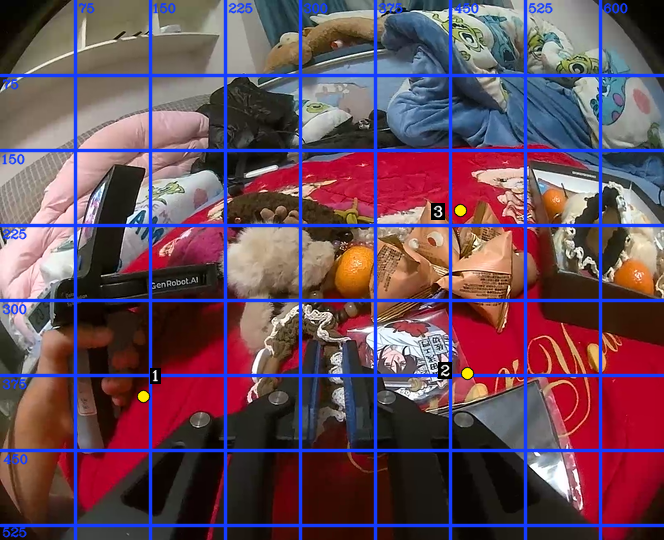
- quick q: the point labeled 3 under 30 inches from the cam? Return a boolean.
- true
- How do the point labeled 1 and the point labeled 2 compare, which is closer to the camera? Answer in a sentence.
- When the point labeled 1 and the point labeled 2 are compared by distance to the camera, the closer is the point labeled 2.
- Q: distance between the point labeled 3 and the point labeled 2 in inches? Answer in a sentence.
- Taking depth into account, the point labeled 3 and the point labeled 2 are 8.6 inches apart.
